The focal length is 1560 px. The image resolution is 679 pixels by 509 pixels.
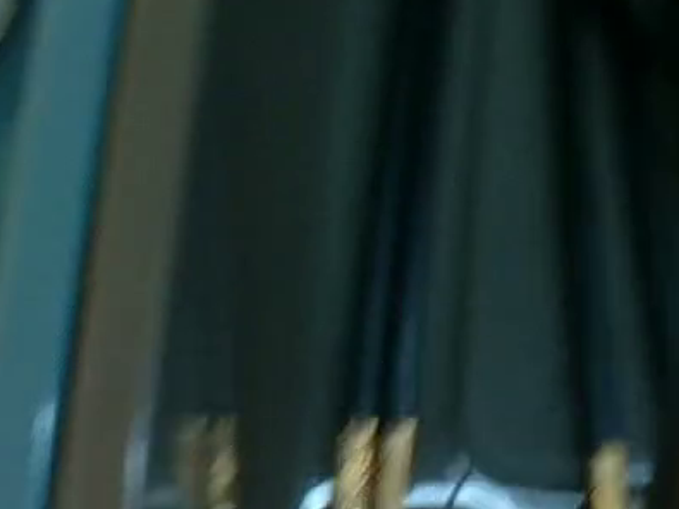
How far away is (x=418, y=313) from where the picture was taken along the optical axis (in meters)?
0.340

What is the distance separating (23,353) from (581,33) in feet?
0.506

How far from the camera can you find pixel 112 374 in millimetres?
258

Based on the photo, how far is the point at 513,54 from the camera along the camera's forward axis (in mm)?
354

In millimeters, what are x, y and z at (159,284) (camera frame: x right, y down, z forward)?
(-30, 5, 262)

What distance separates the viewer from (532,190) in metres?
0.346

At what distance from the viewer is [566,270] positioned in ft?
1.118

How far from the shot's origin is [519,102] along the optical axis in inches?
13.82

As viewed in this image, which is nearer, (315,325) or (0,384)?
(0,384)

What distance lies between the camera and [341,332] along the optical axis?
337mm

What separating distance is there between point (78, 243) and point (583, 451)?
0.393ft

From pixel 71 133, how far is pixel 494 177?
4.34 inches

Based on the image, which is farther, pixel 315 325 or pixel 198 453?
pixel 315 325

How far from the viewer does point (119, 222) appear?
0.869 feet

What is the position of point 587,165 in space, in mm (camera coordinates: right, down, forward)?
(52, -19, 346)

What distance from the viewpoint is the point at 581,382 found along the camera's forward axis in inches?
13.12

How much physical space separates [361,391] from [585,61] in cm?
8.7

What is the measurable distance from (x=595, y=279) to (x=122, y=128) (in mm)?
118

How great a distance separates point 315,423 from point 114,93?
9.1cm

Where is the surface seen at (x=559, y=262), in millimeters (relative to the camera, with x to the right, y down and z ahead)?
(46, 2, 342)
